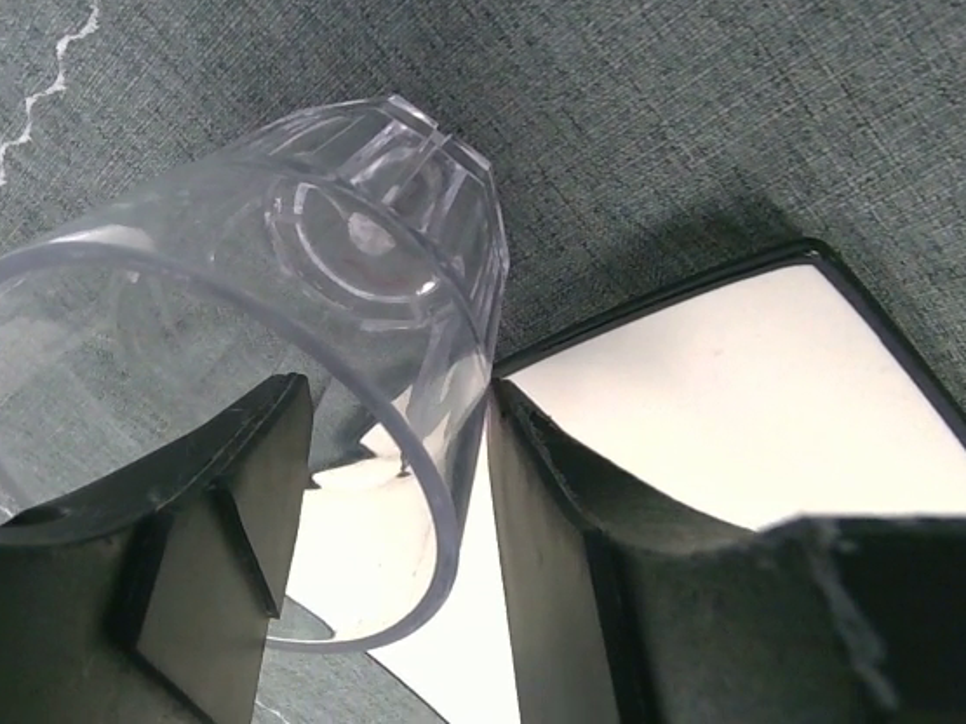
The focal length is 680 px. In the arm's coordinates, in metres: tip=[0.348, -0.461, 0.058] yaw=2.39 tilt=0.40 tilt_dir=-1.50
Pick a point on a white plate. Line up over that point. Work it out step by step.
White plate: at (723, 394)
Going straight down, the gripper lands at: (442, 297)
Gap right in the image: about 0.070 m
Gap up in the image: about -0.003 m
Image right, in the arm's axes = (cos(yaw), sin(yaw)) = (cos(2.39), sin(2.39)) = (-0.731, 0.683)
Image up, in the arm's axes = (-sin(yaw), cos(yaw)) = (-0.683, -0.731)
Move = gap right * image right + gap up * image up = 0.070 * (-0.731, 0.683) + (-0.003) * (-0.683, -0.731) = (-0.049, 0.050) m
Goal = tip + move = (0.348, -0.461) + (-0.049, 0.050) = (0.299, -0.411) m
Length of the move = sqrt((-0.049)^2 + 0.050^2) = 0.070 m
Lined up to begin with (within 0.02 m)? 0.070 >= 0.02, so no
